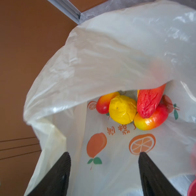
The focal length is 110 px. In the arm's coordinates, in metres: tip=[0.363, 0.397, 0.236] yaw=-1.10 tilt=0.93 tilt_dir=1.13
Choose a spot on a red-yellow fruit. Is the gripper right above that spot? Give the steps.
Red-yellow fruit: at (150, 121)
Going straight down, the gripper lands at: (158, 135)
Offset right in the picture ≈ -0.010 m
Offset up in the picture ≈ 0.027 m
Picture right, in the arm's axes = (cos(yaw), sin(yaw)) = (cos(-1.10), sin(-1.10)) = (0.454, -0.891)
Picture up, in the arm's axes = (-sin(yaw), cos(yaw)) = (0.891, 0.454)
Move = offset right × picture right + offset up × picture up = -0.010 × (0.454, -0.891) + 0.027 × (0.891, 0.454) = (0.020, 0.021) m
Target = tip + move = (0.363, 0.397) + (0.020, 0.021) = (0.383, 0.418) m
Length of the move = √(0.020² + 0.021²) = 0.029 m
Lined up (within 0.02 m)? 0.029 ≥ 0.02, so no
